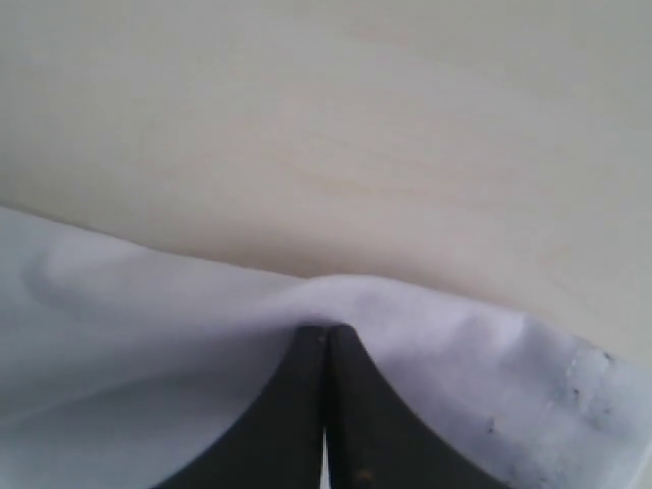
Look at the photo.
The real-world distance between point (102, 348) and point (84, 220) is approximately 3.8 cm.
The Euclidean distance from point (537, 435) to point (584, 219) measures 5.7 cm.
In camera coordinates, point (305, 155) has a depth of 13.9 cm.
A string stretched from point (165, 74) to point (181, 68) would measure 0.5 cm.
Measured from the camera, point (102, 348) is 12.2 cm away.
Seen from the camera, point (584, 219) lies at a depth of 13.6 cm.
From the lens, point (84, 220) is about 14.0 cm away.
